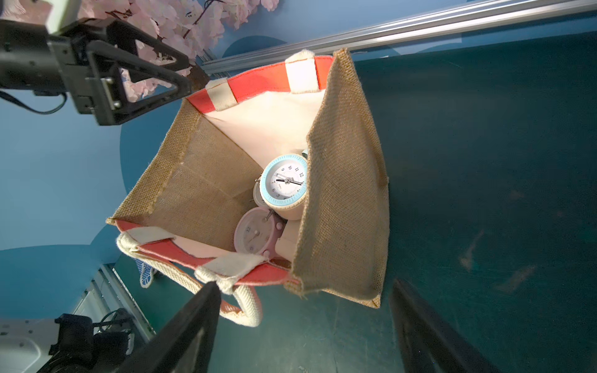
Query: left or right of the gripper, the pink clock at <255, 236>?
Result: left
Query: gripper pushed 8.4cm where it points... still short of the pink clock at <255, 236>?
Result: yep
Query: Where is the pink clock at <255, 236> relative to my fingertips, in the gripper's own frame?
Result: 7.6cm left, then 13.8cm down, then 20.7cm forward
